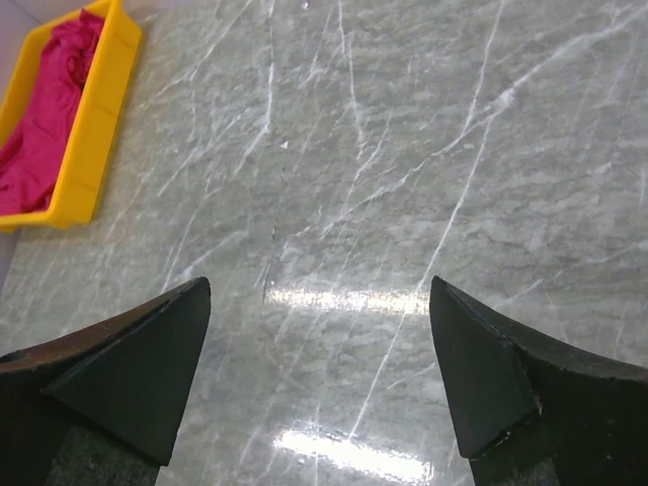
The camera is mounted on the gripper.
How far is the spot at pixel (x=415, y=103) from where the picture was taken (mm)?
396 mm.
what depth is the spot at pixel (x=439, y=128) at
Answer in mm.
377 mm.
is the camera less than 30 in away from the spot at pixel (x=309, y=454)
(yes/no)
Yes.
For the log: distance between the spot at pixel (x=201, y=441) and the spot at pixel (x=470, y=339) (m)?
0.375 m.
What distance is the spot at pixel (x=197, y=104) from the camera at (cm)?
54.3 cm.
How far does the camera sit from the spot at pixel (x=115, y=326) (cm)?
9.8 cm.
